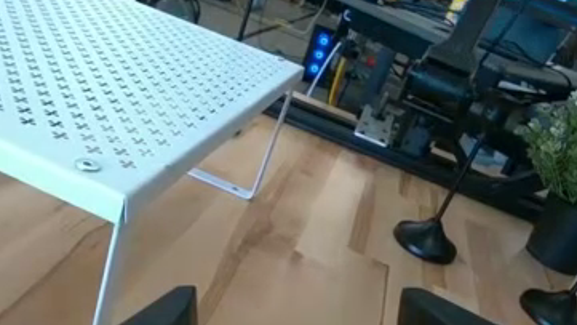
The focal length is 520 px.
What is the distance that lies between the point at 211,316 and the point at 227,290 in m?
0.031

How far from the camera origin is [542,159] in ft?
2.192

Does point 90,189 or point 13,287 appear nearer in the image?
point 90,189

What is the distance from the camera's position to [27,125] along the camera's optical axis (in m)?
0.216

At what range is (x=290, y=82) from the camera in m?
0.412

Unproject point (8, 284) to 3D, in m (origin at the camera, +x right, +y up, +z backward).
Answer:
(-0.190, -0.082, -0.332)

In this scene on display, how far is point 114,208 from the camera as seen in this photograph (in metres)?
0.188

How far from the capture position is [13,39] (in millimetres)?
295

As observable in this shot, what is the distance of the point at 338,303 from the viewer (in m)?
0.427

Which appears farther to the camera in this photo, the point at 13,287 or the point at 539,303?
the point at 539,303

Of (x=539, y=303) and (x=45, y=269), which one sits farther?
(x=539, y=303)

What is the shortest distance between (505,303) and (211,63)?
382mm

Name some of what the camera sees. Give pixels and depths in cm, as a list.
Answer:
- black holder (560,312): 52.7 cm

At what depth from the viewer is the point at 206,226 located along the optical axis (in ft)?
1.493

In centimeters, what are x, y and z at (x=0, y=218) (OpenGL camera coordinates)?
(-22.4, -4.3, -38.4)

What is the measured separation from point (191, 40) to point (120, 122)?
17.6cm

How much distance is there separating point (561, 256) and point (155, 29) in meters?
0.553

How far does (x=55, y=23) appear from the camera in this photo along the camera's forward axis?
1.125 feet
